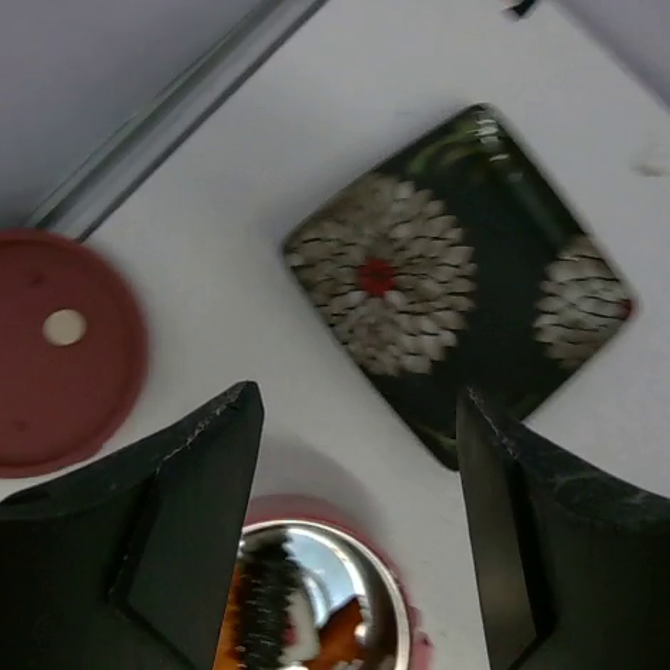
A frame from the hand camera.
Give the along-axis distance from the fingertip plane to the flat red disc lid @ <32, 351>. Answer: 117 mm
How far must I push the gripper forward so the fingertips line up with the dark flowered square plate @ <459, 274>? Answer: 199 mm
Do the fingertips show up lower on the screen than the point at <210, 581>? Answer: no
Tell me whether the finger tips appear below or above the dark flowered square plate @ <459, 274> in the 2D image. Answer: below
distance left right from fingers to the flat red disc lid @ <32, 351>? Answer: left by 200 mm
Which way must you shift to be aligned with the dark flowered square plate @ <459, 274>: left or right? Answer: right
